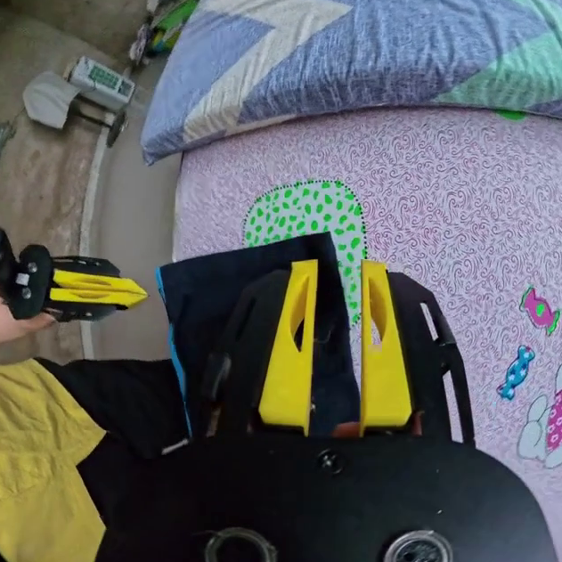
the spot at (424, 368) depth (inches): 2.5
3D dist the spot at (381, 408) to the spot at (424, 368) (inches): 0.7
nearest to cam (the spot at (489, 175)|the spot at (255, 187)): spot at (489, 175)
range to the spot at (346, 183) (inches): 10.6
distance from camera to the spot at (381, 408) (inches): 2.3
